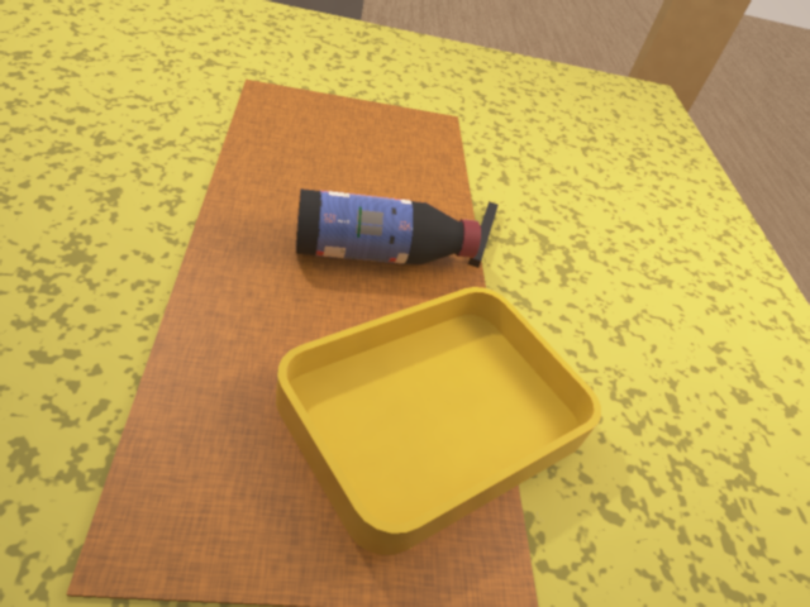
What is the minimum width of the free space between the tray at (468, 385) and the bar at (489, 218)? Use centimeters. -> 5.4 cm
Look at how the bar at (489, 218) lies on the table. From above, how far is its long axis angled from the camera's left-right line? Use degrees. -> 74 deg
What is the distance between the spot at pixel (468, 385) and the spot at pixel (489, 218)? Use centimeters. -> 18.9 cm
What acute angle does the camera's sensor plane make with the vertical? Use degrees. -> 44 deg
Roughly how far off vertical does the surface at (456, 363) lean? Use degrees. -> 90 deg
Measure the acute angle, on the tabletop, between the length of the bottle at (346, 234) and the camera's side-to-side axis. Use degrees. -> 5 deg
